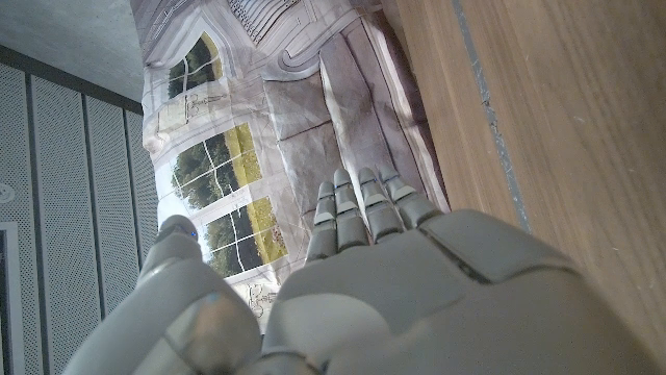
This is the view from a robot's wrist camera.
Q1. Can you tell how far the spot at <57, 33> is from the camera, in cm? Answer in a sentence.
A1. Seen from the camera, the spot at <57, 33> lies at a depth of 100.6 cm.

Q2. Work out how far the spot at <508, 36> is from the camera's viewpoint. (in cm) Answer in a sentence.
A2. The camera is separated from the spot at <508, 36> by 20.6 cm.

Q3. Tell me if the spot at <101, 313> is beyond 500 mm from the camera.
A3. yes

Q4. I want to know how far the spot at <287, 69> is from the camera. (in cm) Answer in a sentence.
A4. In this image, the depth of the spot at <287, 69> is roughly 66.2 cm.

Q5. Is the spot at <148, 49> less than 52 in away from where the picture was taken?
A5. yes

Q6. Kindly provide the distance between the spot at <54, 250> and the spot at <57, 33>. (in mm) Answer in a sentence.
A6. Taking depth into account, the spot at <54, 250> and the spot at <57, 33> are 861 mm apart.

